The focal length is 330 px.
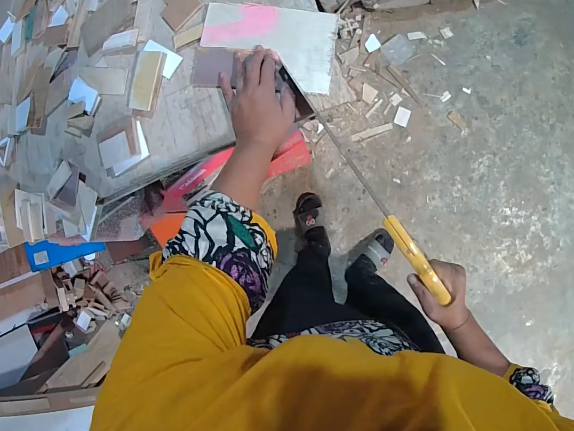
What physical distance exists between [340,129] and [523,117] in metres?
0.749

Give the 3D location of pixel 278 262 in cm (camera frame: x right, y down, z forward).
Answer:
(-3.5, 19.0, 134.0)

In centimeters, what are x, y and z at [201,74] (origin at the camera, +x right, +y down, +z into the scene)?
(-14.7, -22.6, 49.1)

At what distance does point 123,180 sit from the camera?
21.80 inches

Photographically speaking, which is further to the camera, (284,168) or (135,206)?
(284,168)

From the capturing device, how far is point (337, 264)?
126.6 cm

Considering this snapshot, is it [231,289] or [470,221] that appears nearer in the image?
[231,289]

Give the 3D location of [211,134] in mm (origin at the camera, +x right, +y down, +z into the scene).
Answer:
(-123, -127, 508)

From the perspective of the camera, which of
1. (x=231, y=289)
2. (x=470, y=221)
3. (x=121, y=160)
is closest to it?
(x=231, y=289)

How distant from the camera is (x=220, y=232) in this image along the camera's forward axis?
0.356m

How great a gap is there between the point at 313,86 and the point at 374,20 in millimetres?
814

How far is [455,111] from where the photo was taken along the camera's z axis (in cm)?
106.0

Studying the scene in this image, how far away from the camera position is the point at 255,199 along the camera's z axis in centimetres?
42.6

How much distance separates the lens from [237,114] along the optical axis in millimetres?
467

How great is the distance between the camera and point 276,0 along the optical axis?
45.0 centimetres

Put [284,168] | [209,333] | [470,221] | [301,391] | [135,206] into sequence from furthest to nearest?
1. [470,221]
2. [284,168]
3. [135,206]
4. [209,333]
5. [301,391]

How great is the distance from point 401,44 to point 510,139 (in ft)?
1.861

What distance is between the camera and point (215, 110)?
497 mm

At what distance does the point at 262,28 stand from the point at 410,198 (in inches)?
34.79

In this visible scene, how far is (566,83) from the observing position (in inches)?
36.28

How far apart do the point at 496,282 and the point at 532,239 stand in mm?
240

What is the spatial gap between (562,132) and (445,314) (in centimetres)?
119.8

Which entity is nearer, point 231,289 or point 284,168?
point 231,289
